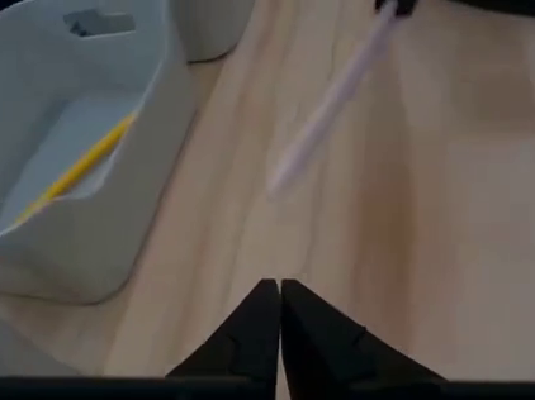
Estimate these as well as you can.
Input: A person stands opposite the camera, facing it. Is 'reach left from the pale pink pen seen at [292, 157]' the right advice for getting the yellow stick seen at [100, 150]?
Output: No.
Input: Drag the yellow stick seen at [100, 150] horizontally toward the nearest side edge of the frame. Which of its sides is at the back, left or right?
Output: Right.
